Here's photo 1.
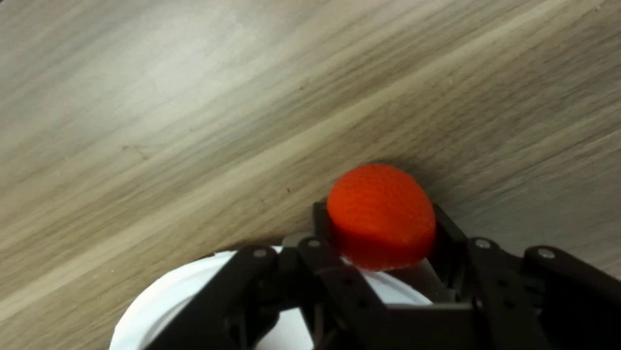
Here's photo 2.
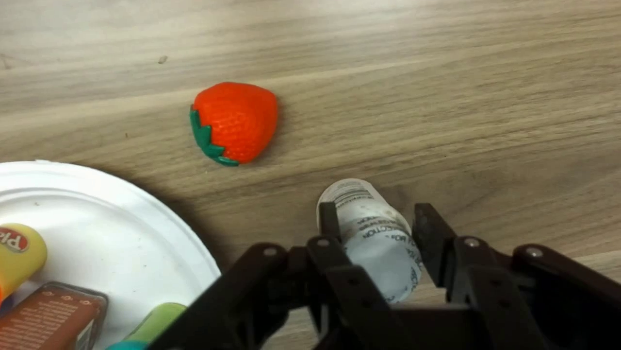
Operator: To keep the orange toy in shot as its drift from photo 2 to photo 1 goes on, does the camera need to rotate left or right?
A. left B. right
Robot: B
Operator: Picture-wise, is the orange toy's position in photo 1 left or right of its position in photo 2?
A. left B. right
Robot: B
